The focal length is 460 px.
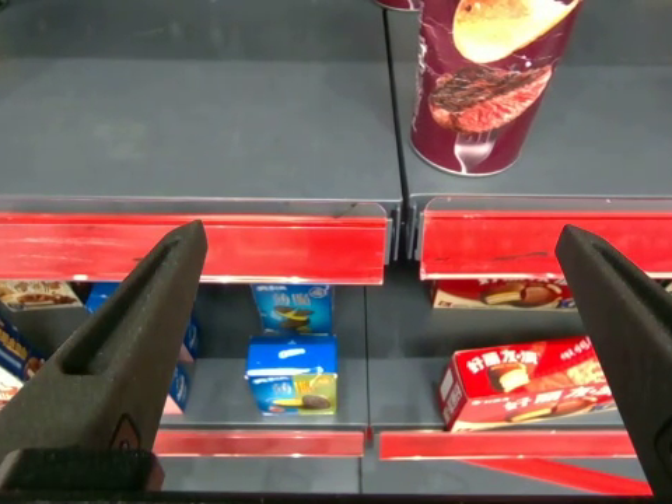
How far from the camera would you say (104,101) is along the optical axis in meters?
0.304

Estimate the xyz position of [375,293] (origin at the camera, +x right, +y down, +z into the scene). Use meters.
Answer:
(0.060, 0.061, 0.681)

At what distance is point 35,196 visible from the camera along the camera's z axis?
0.258 m

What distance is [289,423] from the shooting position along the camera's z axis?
1.844 feet

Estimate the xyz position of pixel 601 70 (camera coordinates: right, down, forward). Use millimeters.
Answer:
(186, -127, 311)

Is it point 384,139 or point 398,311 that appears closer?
point 384,139

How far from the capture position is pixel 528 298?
25.27 inches

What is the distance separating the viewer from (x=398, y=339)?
63.9cm

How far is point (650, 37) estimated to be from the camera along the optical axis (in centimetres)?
33.3

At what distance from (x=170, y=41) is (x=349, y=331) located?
433mm

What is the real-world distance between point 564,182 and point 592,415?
0.433 meters

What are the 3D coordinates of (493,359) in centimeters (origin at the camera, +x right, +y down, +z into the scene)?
(17.8, 12.1, 50.9)

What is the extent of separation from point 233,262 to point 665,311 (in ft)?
0.679

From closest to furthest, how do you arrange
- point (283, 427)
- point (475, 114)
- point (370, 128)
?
point (475, 114) < point (370, 128) < point (283, 427)

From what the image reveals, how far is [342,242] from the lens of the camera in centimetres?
24.8

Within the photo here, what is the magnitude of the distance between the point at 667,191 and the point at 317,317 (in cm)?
42.8

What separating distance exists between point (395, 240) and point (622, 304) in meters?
0.165

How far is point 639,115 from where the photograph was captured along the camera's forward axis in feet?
0.931

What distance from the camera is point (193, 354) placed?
61.5 centimetres

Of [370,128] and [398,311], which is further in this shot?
[398,311]

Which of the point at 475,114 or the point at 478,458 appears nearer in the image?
the point at 475,114

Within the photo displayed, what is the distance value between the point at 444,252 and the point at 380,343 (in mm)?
405

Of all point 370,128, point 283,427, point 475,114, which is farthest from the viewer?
point 283,427
